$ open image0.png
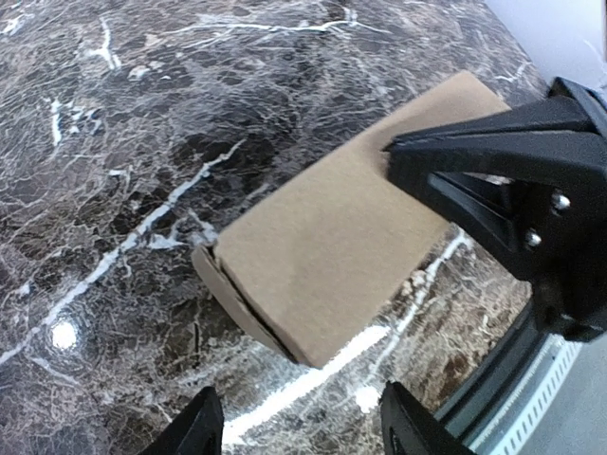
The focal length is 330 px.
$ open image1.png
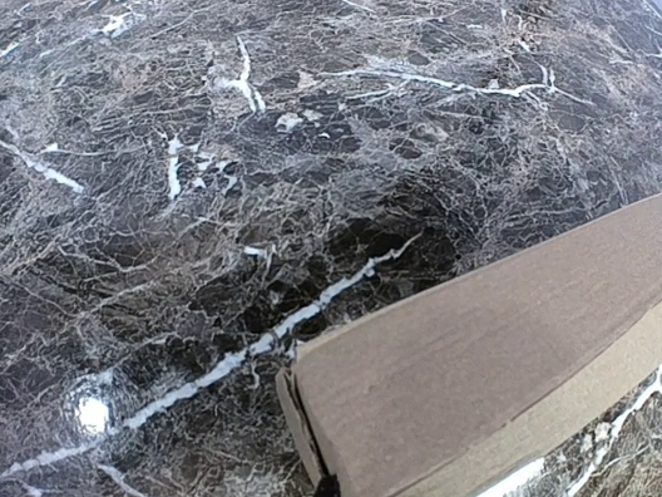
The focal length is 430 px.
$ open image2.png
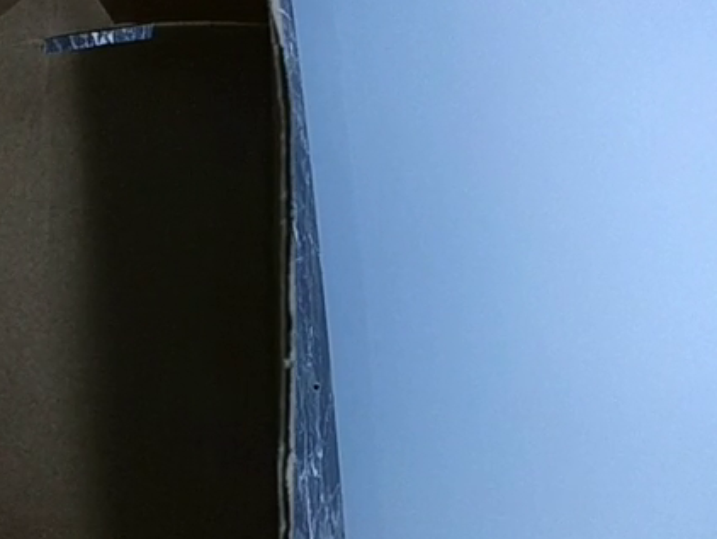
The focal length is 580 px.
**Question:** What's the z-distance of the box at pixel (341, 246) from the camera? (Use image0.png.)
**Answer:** Around 106 mm

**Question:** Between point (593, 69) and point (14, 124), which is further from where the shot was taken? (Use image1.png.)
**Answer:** Point (593, 69)

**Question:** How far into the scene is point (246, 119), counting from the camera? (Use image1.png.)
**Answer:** Around 239 mm

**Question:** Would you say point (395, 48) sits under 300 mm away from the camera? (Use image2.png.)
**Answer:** No

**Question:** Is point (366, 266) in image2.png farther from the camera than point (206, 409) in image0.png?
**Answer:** Yes

